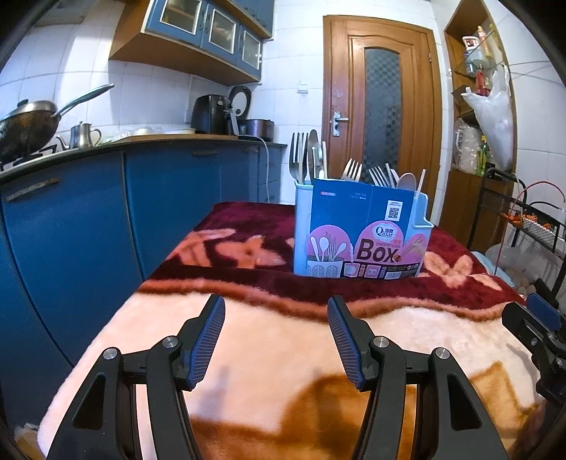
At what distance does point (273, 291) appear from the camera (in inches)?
9.12

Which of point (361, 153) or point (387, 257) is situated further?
point (361, 153)

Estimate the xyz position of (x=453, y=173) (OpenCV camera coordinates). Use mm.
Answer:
(1091, -424, 986)

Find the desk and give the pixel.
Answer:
(471, 340)

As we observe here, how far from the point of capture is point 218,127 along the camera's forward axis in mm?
1065

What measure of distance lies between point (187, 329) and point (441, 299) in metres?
0.274

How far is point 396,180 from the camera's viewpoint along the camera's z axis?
26.3 cm

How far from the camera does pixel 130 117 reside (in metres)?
0.808

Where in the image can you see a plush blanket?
[283,340]

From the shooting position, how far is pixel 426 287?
0.771 ft

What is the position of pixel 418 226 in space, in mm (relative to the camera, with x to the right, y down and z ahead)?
(176, -19, 234)

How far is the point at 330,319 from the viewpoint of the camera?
11.2 cm

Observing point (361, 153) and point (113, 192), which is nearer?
point (113, 192)

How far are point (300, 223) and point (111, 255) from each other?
553mm

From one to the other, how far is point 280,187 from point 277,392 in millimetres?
1607

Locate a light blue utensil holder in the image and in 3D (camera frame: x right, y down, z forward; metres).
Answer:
(361,234), at (0.094, -0.009, 0.234)

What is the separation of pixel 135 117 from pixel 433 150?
1.859 m

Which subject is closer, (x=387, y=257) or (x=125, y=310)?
(x=125, y=310)

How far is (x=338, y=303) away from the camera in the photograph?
107 millimetres

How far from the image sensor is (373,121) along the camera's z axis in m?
1.218
